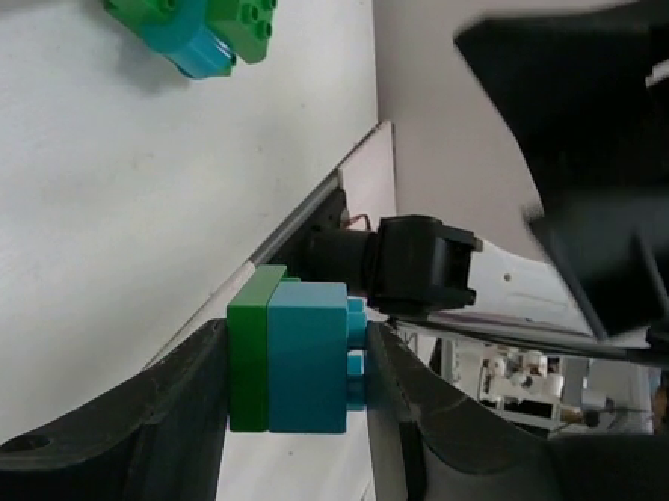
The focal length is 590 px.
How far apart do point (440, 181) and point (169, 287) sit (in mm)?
508

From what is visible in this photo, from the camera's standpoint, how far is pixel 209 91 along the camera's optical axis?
0.388 metres

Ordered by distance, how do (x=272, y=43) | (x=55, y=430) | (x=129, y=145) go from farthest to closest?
(x=272, y=43) → (x=129, y=145) → (x=55, y=430)

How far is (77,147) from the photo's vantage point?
0.941 ft

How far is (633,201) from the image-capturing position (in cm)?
16.5

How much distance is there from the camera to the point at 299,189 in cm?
54.3

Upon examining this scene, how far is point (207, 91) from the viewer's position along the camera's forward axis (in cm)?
38.6

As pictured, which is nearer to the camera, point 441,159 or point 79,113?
point 79,113

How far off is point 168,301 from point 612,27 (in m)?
0.283

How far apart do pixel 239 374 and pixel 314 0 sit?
0.462 metres

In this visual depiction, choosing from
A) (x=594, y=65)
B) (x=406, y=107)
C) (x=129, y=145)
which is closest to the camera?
(x=594, y=65)

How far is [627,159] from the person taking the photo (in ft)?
0.716

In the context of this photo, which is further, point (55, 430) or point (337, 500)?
point (337, 500)

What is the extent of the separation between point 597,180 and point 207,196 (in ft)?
0.833

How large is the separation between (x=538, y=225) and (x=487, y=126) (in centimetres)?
60.8

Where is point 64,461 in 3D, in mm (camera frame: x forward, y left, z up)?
(61, 28, -22)

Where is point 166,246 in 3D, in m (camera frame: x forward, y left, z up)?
(0.362, 0.103, 0.002)

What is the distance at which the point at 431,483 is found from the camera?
61mm

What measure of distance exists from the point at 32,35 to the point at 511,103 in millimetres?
203

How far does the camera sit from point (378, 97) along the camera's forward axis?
2.530 feet

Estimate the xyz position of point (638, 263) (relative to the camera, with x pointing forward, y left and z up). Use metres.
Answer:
(0.186, -0.096, -0.004)

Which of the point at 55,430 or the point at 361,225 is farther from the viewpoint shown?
the point at 361,225

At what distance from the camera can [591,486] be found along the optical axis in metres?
0.033
